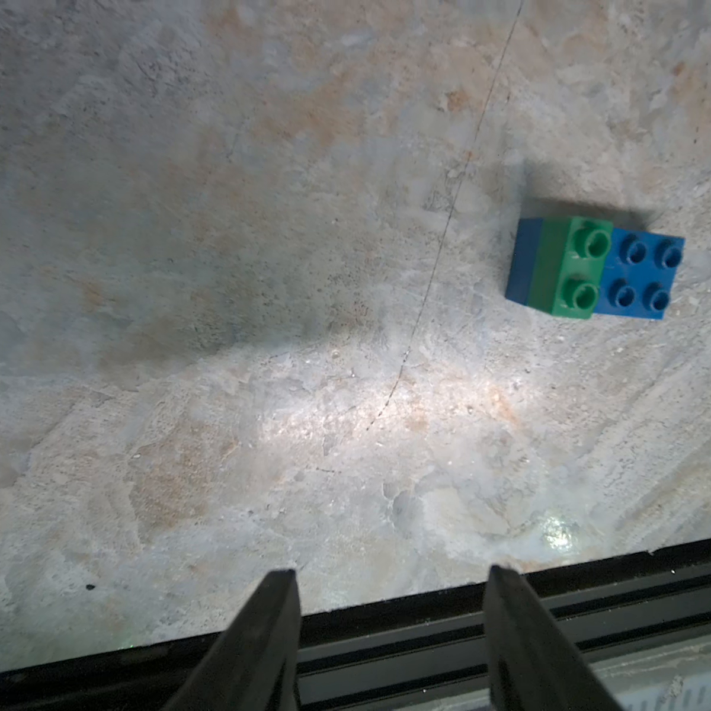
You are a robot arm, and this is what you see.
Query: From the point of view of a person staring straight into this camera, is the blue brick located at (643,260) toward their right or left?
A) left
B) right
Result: A
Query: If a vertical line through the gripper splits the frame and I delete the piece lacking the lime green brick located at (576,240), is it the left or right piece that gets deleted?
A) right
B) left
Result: B
